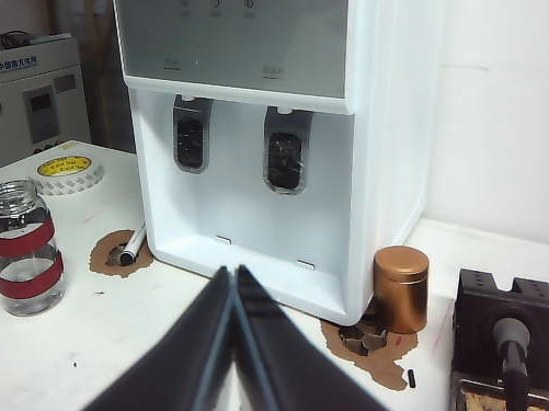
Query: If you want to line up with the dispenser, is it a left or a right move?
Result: right
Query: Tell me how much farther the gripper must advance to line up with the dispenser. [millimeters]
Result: 303
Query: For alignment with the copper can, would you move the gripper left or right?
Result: right
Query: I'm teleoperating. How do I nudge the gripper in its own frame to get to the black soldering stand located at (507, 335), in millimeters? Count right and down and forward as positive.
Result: [+201, +208, +167]
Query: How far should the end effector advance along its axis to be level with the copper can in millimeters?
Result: 252
